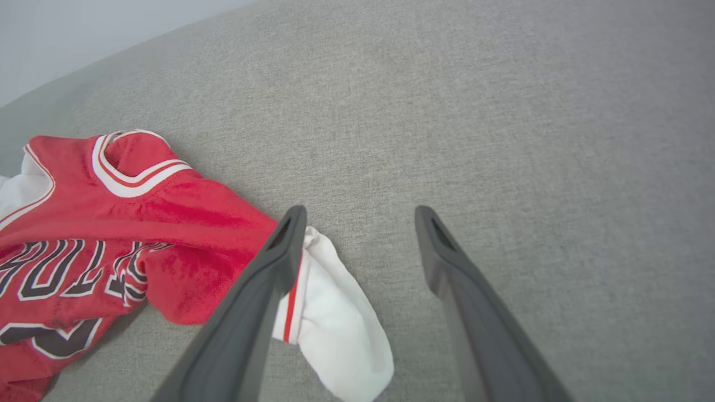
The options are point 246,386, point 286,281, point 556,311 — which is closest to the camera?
point 246,386

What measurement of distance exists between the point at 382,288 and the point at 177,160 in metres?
0.18

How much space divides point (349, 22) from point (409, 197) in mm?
199

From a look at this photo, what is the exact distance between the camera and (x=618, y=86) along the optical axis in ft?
0.57

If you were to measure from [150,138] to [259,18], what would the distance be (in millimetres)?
201

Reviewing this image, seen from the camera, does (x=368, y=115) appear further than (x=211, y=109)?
No

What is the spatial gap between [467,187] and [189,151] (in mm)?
225

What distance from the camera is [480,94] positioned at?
0.636 ft

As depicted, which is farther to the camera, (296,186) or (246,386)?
(296,186)

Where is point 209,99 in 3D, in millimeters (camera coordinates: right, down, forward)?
(-141, -94, 260)

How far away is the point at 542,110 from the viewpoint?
0.18 m

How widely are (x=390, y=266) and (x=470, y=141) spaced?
0.10 meters

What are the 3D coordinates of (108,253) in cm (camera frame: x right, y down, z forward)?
(-18.1, 4.1, 19.3)

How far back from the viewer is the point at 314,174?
195 mm

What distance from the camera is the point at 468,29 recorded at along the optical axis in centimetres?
22.5

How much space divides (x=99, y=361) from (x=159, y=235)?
113 mm

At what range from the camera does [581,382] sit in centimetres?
11.9

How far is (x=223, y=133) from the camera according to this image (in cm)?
23.3

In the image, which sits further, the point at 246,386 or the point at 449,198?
the point at 449,198

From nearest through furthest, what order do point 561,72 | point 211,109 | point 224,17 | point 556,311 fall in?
point 556,311 → point 561,72 → point 211,109 → point 224,17

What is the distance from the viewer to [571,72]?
0.614 feet

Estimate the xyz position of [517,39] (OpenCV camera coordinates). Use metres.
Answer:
(0.127, -0.124, 0.209)

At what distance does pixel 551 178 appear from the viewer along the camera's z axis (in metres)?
0.16
